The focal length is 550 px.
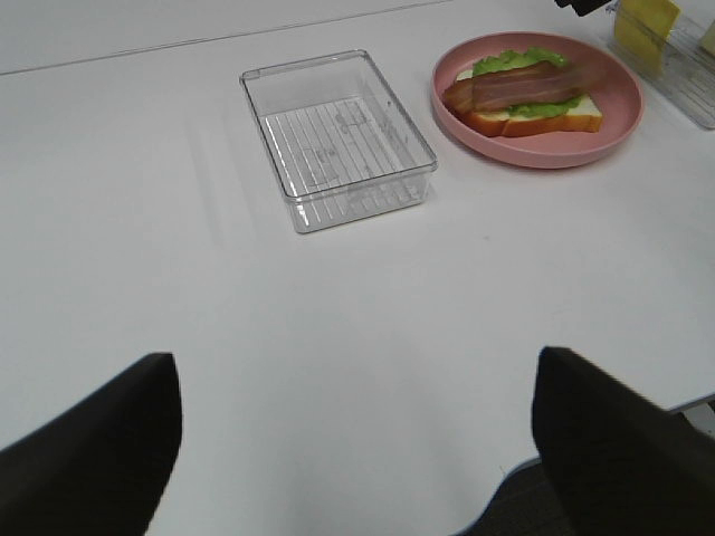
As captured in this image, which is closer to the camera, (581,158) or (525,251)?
(525,251)

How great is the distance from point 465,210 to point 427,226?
0.040 metres

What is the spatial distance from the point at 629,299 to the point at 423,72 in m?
0.341

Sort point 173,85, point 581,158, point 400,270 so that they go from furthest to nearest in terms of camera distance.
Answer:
point 173,85 > point 581,158 > point 400,270

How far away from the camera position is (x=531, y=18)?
70.8cm

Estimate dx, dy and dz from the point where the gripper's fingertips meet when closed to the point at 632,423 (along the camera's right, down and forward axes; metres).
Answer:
(0.043, -0.004, -0.035)

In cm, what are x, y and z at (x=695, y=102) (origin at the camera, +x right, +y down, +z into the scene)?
(34.6, -14.4, 56.7)

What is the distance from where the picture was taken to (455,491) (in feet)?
1.109

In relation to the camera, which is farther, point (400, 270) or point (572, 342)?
point (400, 270)

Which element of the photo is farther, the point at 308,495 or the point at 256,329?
the point at 256,329

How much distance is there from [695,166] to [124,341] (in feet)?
1.730

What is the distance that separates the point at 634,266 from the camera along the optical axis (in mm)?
452

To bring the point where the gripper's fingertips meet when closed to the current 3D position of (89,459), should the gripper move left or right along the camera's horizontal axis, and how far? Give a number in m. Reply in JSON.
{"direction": "left", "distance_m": 0.039}

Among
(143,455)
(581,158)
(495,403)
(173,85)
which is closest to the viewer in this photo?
(143,455)

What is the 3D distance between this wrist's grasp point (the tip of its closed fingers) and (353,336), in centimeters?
29.0

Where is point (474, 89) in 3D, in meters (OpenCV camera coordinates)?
(0.119, -0.153, 0.553)

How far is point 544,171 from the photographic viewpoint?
52.5cm

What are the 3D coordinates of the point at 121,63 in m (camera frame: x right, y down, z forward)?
(-0.270, -0.208, 0.641)

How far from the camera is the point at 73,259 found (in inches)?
17.91

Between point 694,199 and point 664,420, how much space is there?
49.2 centimetres

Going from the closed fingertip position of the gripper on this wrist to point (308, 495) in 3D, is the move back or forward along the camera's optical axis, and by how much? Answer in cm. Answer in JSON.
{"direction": "forward", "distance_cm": 21.6}

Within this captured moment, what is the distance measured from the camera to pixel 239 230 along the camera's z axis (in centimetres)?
47.6

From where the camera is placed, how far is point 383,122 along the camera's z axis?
1.833ft

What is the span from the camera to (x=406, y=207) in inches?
19.44

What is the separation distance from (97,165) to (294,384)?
0.993ft

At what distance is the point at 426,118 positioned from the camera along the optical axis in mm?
578

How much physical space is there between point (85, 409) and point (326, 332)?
322 millimetres
